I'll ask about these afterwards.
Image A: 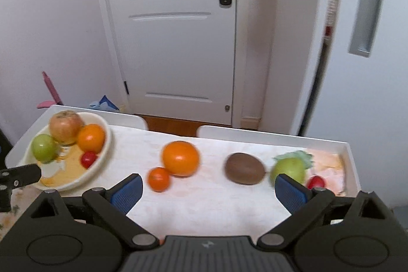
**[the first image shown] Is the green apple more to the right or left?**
Left

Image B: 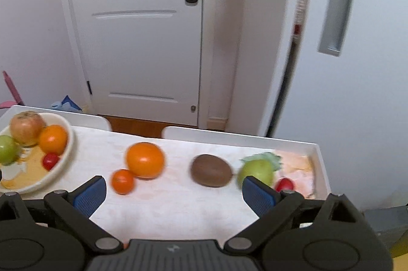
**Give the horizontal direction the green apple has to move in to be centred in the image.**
Right

